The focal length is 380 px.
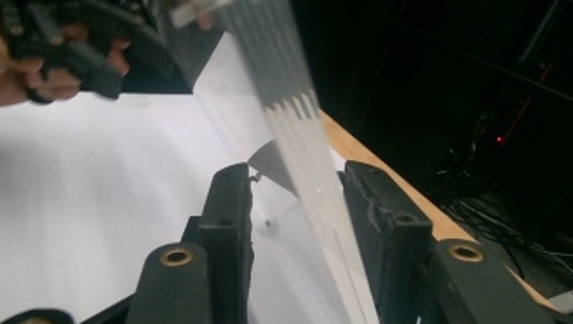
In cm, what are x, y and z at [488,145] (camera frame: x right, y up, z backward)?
(98.5, 8.1, -190.7)

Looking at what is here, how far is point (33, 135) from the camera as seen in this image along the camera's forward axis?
0.436 metres

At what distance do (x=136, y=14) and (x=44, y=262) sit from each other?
0.708ft

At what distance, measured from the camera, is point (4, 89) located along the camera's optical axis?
1.032ft

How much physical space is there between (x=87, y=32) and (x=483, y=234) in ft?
6.142

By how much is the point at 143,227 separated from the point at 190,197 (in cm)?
7.0

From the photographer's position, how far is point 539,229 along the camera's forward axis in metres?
1.654

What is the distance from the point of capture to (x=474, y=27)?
4.950 ft

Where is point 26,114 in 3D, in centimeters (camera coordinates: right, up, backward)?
(-33.5, 6.2, -46.8)

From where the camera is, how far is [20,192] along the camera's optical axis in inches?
13.94

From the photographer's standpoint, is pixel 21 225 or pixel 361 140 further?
pixel 361 140

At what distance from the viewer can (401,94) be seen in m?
1.645

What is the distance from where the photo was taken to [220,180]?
9.5cm

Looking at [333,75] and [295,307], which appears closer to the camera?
[295,307]

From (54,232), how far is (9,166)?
0.115 meters

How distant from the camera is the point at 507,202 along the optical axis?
6.110 feet

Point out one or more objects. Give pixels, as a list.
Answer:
- panel (305, 161)

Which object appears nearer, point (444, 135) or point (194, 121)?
point (194, 121)
